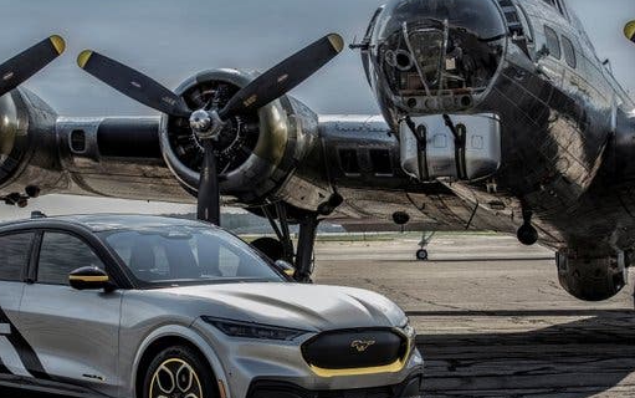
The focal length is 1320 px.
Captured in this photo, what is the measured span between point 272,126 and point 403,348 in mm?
9296

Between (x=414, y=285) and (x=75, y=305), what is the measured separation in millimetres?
28868

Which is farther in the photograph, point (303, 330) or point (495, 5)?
point (495, 5)

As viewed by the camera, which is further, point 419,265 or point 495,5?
point 419,265

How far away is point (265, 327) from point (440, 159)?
5.80m

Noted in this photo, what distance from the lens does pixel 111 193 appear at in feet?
72.5

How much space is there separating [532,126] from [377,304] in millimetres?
6171

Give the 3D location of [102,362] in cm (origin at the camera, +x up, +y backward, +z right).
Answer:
(-110, -888, -145)

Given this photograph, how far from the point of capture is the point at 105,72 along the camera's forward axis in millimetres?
18333

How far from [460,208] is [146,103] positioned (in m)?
4.86

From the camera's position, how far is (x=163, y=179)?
20.8 m

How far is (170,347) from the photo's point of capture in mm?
8558

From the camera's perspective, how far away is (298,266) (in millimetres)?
18849

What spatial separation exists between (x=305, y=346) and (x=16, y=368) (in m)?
2.33

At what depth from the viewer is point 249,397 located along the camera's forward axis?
821 cm

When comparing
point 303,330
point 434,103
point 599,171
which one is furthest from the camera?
point 599,171

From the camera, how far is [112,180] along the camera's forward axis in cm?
2100

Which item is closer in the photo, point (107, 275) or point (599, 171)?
point (107, 275)

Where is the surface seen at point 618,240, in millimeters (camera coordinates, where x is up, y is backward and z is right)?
(-610, -19279, 4407)

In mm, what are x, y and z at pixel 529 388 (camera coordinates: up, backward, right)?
(-1699, -11779, 1905)

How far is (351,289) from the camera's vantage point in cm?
951

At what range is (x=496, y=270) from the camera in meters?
49.8

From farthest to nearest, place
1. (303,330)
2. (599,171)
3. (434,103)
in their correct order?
(599,171) → (434,103) → (303,330)
